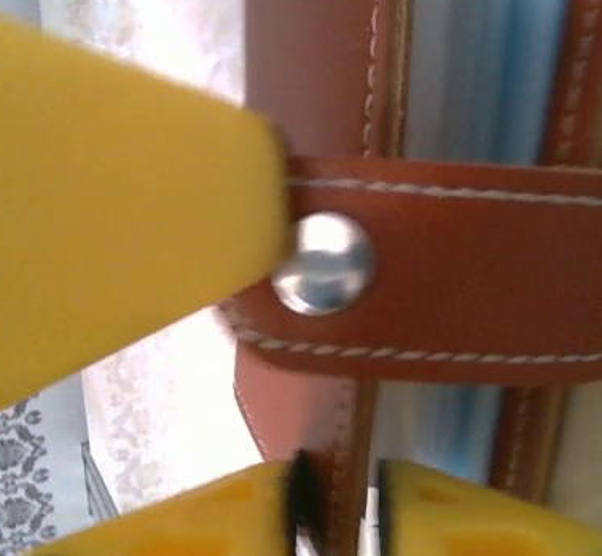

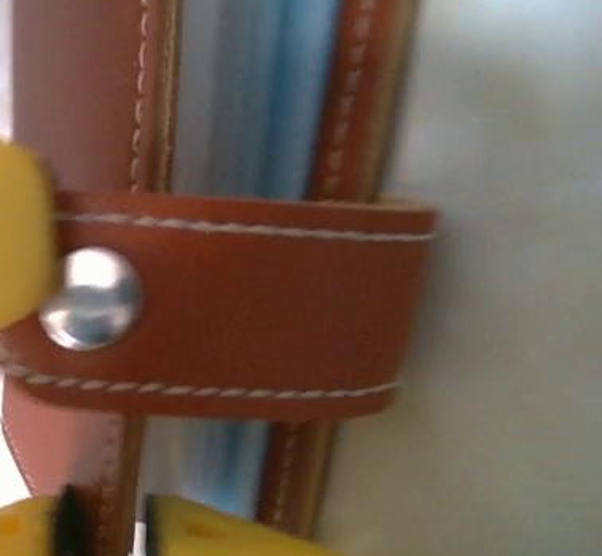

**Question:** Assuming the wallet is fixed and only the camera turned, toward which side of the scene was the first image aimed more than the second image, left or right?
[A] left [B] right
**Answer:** A

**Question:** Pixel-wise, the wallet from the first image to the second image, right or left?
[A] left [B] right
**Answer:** A

